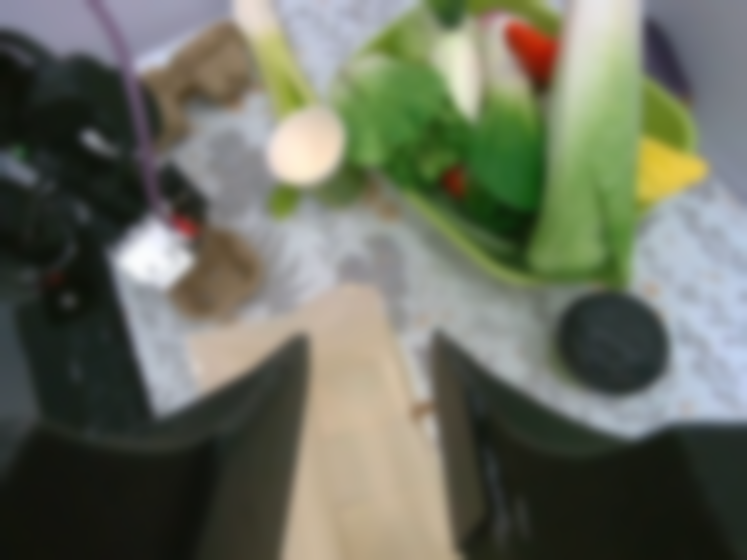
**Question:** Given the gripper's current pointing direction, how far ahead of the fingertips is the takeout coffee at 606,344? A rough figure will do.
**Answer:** about 13 centimeters

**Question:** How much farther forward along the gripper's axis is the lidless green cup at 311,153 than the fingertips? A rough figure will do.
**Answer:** about 33 centimeters

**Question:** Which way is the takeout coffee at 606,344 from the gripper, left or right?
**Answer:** right

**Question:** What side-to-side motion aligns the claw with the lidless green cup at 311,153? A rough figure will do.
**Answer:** left: 7 centimeters

